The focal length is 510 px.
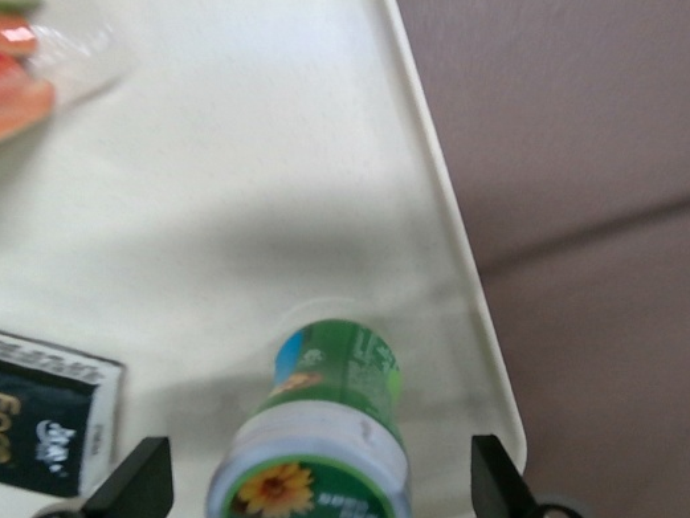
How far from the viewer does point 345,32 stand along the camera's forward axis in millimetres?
175

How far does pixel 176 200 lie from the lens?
0.637 ft

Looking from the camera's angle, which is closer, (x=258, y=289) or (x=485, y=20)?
(x=485, y=20)

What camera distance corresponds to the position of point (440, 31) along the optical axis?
0.17m

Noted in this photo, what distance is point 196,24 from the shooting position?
0.583ft

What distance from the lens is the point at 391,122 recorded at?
18.1cm

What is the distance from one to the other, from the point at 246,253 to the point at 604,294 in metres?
0.14

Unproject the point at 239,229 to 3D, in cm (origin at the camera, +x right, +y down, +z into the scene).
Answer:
(-4.0, -1.1, 19.5)

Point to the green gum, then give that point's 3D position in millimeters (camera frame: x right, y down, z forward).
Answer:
(321, 470), at (-6, 52, 125)

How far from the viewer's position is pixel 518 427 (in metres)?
0.20

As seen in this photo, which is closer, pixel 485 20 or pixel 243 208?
pixel 485 20

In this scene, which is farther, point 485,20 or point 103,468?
point 103,468

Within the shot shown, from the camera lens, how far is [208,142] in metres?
0.19

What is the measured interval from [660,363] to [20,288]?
0.26 metres

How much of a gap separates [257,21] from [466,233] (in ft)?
0.35

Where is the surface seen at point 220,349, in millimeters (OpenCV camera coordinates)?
(-51, 37, 208)

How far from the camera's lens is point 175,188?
193mm

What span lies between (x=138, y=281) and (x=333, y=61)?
11.3 centimetres

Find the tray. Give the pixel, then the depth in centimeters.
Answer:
(326,146), 18.5 centimeters
